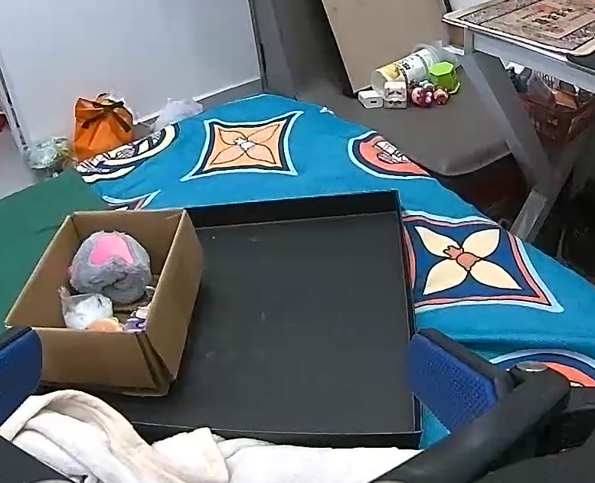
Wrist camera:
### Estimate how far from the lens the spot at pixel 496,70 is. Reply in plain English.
Looks like 70.5cm.

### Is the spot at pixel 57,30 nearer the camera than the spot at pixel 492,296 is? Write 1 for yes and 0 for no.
0

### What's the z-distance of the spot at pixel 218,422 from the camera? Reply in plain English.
51.8cm.

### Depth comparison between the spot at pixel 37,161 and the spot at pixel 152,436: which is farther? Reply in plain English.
The spot at pixel 37,161, I'd say.

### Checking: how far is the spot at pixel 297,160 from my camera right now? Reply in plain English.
87.6cm, roughly.

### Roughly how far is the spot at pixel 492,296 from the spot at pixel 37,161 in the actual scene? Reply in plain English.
About 150.3cm.

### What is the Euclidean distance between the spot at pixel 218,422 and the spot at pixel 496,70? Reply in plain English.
Approximately 55.2cm.

